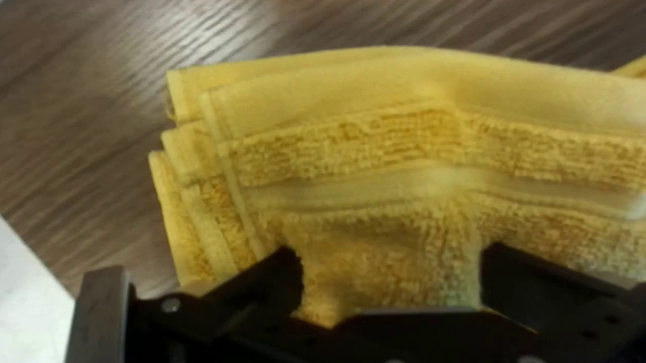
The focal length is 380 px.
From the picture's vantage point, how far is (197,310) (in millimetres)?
94

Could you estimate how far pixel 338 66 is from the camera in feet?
0.423

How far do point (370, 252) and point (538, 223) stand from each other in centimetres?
5.8

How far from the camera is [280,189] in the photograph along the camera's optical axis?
0.134m

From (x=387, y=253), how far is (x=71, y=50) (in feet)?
0.448

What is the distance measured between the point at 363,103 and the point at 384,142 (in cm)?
1.5

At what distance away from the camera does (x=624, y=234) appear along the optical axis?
12.6cm

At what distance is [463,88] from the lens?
12.5cm

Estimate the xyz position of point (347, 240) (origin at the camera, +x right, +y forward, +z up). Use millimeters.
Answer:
(9, 136, -21)

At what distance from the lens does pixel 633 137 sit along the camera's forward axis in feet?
0.395

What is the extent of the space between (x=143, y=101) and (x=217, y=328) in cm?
9.4

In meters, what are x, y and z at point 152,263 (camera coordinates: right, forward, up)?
(-0.071, 0.156, -0.034)

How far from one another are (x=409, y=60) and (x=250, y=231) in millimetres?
81

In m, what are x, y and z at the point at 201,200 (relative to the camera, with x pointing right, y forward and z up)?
(-0.044, 0.136, -0.007)

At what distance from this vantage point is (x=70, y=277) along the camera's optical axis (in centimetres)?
15.5

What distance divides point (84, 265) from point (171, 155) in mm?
65

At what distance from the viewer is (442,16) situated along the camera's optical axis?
5.36 inches

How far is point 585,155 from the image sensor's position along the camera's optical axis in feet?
0.400
